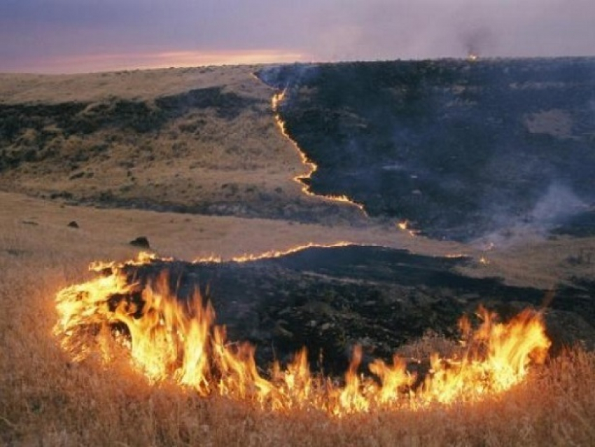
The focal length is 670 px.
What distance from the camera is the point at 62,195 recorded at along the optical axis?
34938 millimetres

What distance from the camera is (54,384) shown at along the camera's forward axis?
699cm

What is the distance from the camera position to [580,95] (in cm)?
4541

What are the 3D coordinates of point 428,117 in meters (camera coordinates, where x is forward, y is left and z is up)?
(44.94, -8.79, 7.14)

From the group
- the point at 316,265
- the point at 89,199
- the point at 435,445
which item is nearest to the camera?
the point at 435,445

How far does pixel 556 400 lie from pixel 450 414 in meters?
1.07

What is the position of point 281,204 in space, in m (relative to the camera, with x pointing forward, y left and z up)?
(30.91, 0.76, 0.86)

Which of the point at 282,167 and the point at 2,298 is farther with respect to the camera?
the point at 282,167

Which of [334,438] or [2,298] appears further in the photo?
[2,298]

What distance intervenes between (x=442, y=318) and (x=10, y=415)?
7.73 m

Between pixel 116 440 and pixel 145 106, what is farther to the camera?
pixel 145 106

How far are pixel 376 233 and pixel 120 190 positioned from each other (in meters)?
14.6

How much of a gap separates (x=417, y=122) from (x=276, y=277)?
108ft

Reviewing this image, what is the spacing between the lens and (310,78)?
51.3 metres

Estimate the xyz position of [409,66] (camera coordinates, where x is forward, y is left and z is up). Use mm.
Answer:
(53406, -8990, 12519)

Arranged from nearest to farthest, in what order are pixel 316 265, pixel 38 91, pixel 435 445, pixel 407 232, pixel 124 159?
pixel 435 445 → pixel 316 265 → pixel 407 232 → pixel 124 159 → pixel 38 91

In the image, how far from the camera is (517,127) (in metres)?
41.8

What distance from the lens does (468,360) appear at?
28.4 feet

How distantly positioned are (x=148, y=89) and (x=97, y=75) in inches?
503

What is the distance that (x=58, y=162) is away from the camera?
4184 centimetres

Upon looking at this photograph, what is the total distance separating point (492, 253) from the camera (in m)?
24.0

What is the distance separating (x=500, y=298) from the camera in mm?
17078

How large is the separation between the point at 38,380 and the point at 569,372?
5.72 metres
